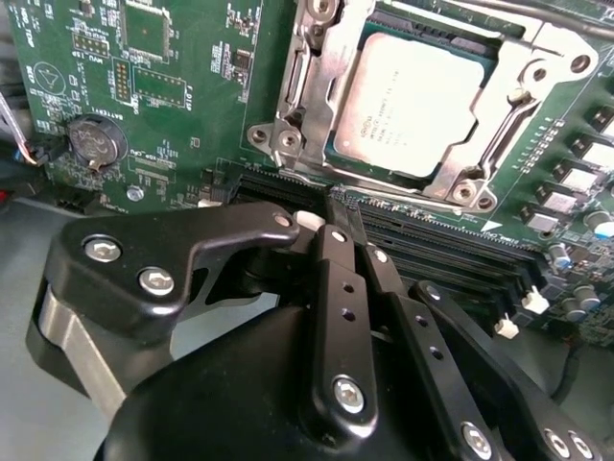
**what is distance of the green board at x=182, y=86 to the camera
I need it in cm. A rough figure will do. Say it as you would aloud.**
Fourteen centimetres

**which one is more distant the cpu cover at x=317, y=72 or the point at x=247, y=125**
The point at x=247, y=125

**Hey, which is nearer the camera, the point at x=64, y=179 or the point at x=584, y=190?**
The point at x=584, y=190

